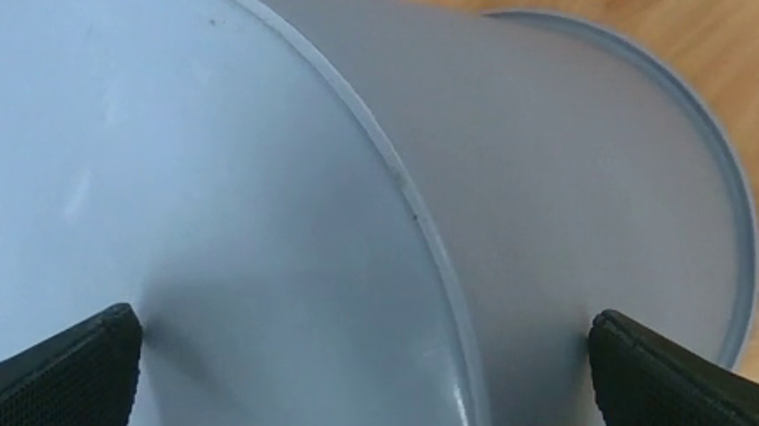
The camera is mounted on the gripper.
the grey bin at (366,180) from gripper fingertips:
4 centimetres
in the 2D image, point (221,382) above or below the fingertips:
below
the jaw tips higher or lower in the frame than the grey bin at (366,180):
lower
